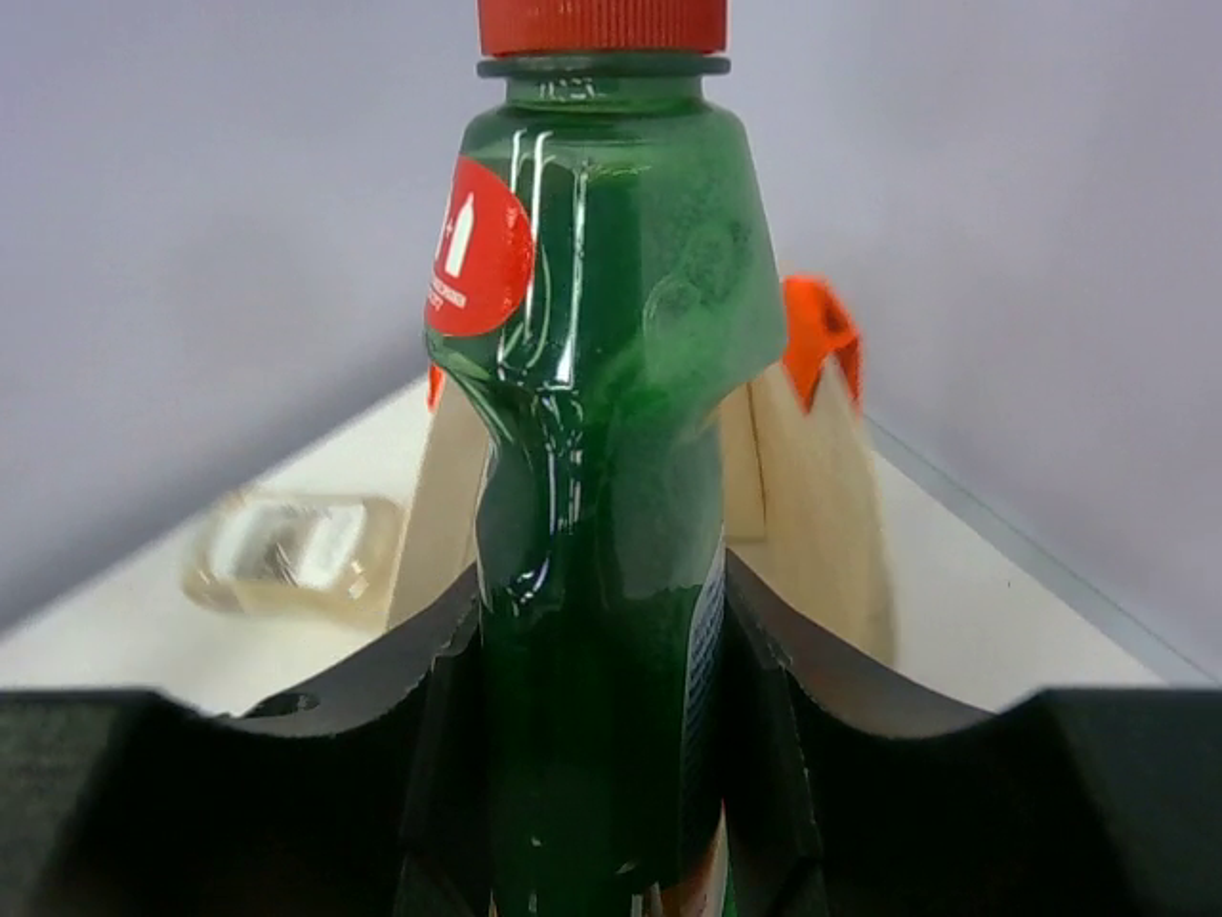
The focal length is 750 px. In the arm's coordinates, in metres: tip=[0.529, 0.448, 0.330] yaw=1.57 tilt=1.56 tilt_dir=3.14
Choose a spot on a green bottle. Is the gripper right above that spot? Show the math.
Green bottle: at (602, 440)
Spot straight below the gripper: (609, 564)
Error right in the image ≈ 0.014 m
Error up in the image ≈ -0.027 m (measured parallel to the ground, though from here the point appears above the landing spot)
Image right, in the arm's axes = (cos(yaw), sin(yaw)) = (cos(1.57), sin(1.57)) = (0.001, 1.000)
Image up, in the arm's axes = (-sin(yaw), cos(yaw)) = (-1.000, 0.001)
Move = error right · image right + error up · image up = 0.014 · (0.001, 1.000) + (-0.027) · (-1.000, 0.001) = (0.027, 0.014) m
New position = tip + move = (0.529, 0.448) + (0.027, 0.014) = (0.556, 0.462) m
Distance to move = √(0.027² + 0.014²) = 0.030 m
Lined up (within 0.02 m)? 0.030 ≥ 0.02, so no
